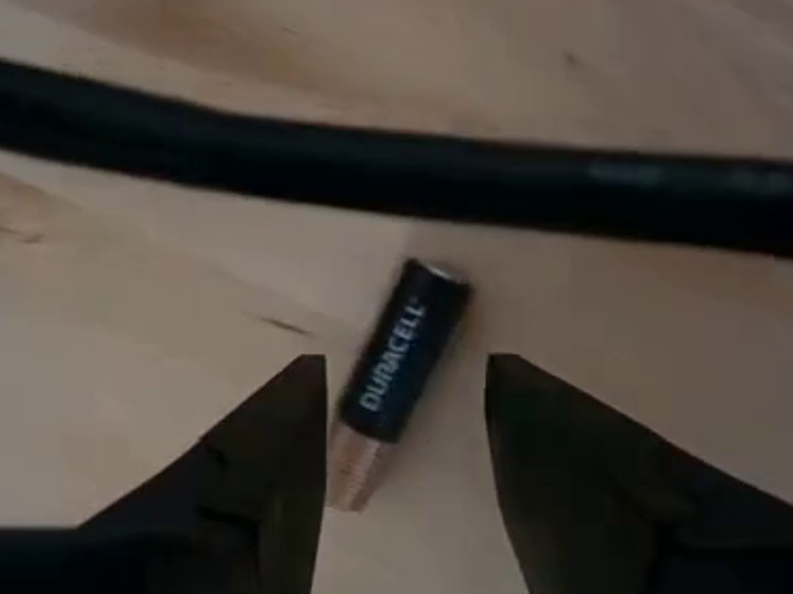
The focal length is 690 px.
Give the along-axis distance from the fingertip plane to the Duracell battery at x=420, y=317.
1.5 cm
